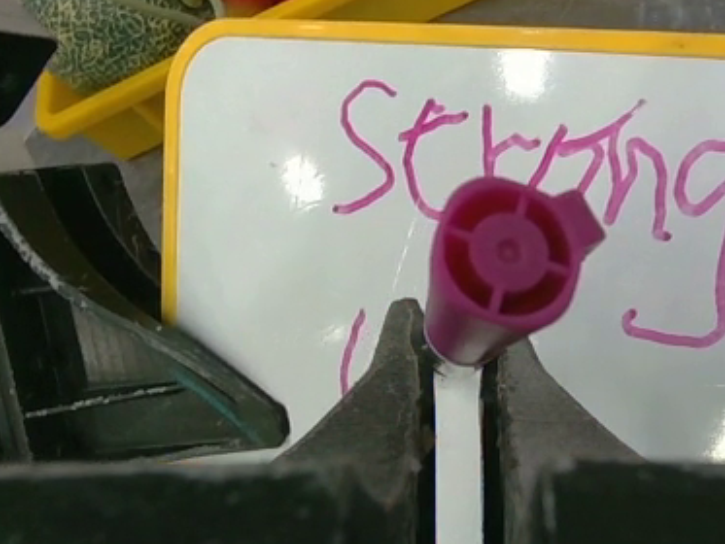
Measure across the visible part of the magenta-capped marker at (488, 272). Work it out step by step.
Actual size: about 1.3 cm
Endpoints: (431, 263), (574, 287)
Apparent size = sqrt((574 - 431)^2 + (287 - 263)^2) = 145 px
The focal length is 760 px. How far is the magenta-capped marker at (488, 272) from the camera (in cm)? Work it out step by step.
Distance from the camera = focal length * actual size / apparent size = 760 * 1.3 / 145 = 6.8 cm
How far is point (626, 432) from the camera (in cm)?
19.8
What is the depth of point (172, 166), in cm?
25.3
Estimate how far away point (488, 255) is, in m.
0.070
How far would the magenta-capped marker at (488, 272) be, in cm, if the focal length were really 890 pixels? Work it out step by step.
Distance from the camera = focal length * actual size / apparent size = 890 * 1.3 / 145 = 8.0 cm
